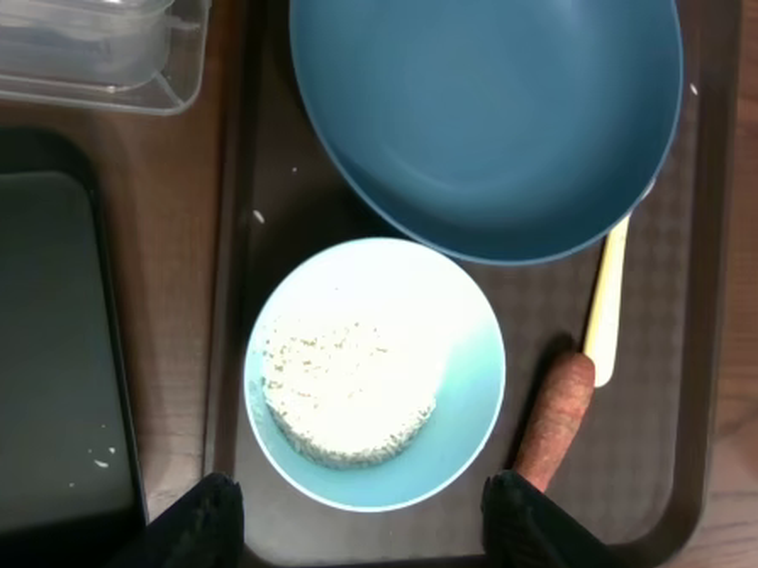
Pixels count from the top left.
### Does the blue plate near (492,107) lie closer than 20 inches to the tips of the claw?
yes

